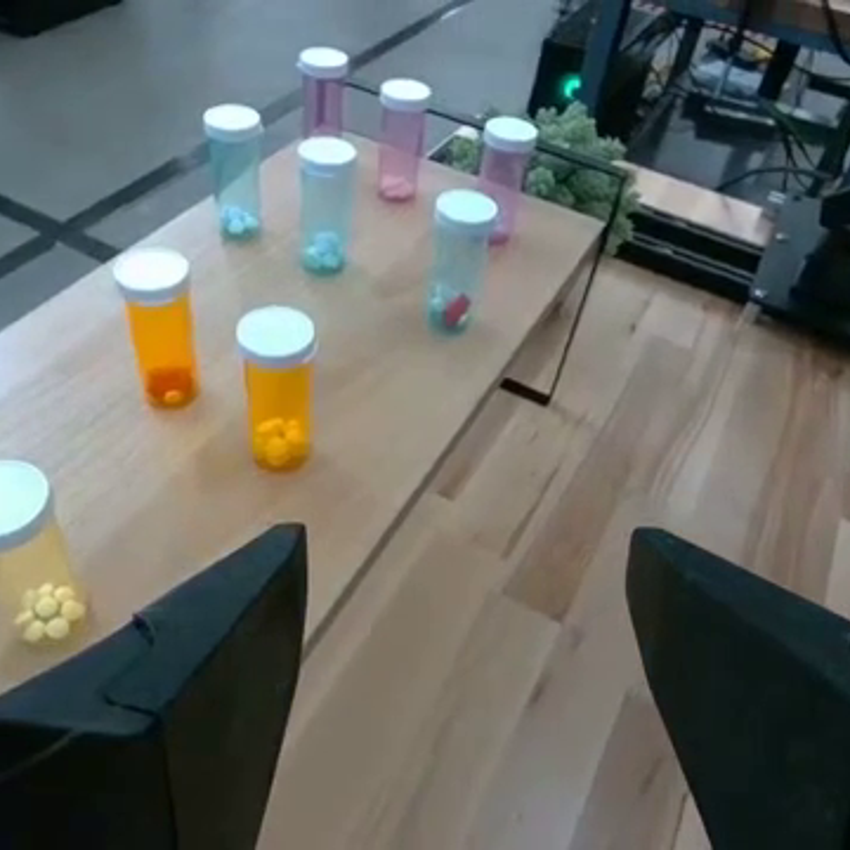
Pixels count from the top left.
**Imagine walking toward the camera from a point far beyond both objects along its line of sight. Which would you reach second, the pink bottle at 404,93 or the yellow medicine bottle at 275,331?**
the yellow medicine bottle

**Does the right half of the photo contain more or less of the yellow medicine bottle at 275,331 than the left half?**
less

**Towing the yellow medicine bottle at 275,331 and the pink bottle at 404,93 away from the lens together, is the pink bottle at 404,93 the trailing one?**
no

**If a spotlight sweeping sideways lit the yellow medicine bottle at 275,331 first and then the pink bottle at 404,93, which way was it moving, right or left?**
right

